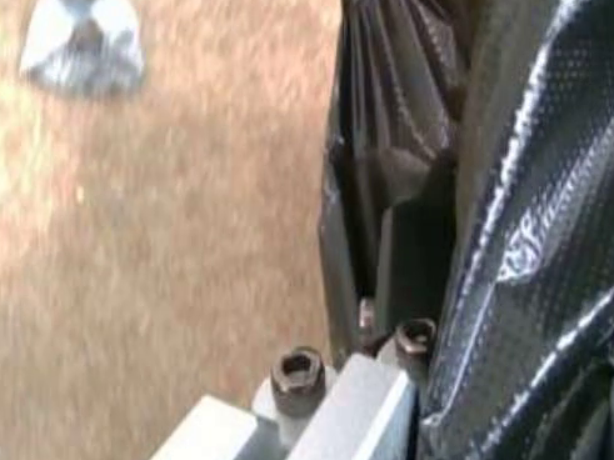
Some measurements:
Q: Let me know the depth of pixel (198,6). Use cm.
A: 37.8cm
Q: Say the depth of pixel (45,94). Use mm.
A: 346mm
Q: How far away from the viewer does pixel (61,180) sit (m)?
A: 0.337m
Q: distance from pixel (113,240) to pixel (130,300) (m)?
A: 0.026m
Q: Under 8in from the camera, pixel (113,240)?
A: No
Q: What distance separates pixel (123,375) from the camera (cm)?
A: 32.0cm
